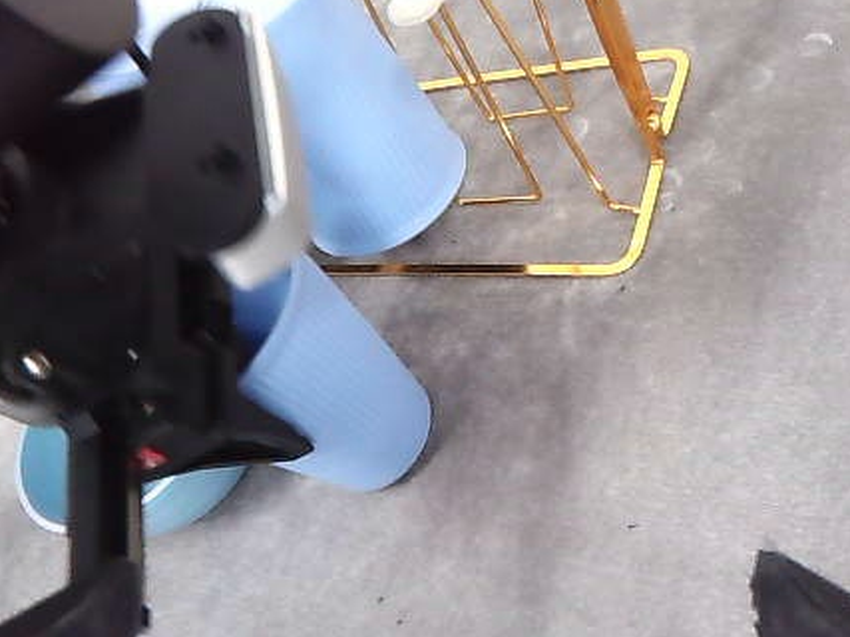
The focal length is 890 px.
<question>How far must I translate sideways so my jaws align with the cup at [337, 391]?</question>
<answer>Left: 3.7 cm.</answer>
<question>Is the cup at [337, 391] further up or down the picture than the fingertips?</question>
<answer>Up.</answer>
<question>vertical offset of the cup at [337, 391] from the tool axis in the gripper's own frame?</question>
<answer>Down: 4.7 cm.</answer>
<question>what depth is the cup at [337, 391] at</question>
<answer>30.9 cm.</answer>
